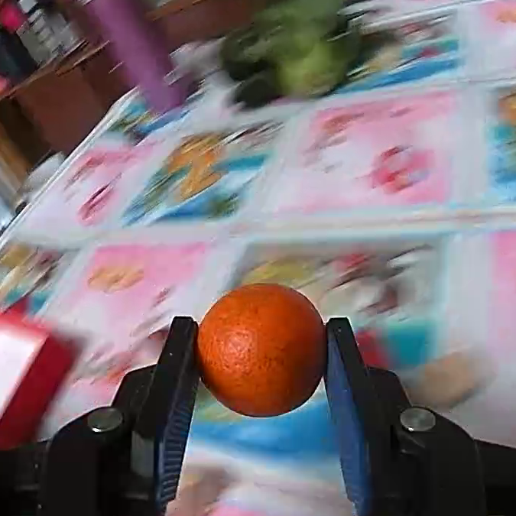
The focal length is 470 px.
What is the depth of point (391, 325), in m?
0.203
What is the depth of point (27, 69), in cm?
159.1
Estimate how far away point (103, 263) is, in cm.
34.6
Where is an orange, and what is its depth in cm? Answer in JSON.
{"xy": [264, 334], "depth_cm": 10.3}
